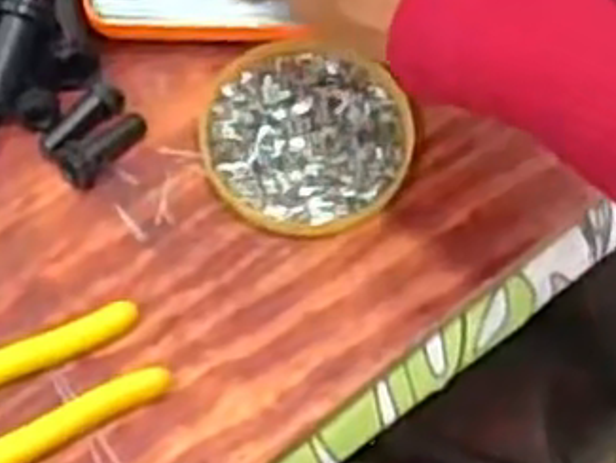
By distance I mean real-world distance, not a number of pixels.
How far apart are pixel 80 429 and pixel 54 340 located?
3.5 centimetres

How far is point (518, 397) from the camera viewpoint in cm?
119.1

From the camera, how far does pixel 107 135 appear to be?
1.628 feet

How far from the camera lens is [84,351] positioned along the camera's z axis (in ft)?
1.52

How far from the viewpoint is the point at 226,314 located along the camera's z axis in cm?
47.7

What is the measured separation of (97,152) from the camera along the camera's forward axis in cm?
49.1

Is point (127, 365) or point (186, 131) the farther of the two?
point (186, 131)

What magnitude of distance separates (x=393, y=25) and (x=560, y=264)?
0.14 meters

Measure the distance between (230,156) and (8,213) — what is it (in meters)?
0.09

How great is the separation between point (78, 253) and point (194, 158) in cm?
6.1

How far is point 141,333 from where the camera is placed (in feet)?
1.53

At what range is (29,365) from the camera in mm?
460

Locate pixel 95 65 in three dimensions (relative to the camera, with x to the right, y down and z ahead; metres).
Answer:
(-0.088, -0.069, 0.514)

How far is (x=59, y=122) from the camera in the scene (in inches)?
19.74

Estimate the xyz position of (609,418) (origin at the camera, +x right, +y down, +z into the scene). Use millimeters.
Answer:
(276, 172, 1189)

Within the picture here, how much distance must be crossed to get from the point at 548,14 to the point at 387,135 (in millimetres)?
112

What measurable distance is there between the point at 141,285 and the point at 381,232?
9.6 cm

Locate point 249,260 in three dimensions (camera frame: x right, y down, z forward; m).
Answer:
(-0.023, 0.011, 0.487)

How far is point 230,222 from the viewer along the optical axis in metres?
0.49
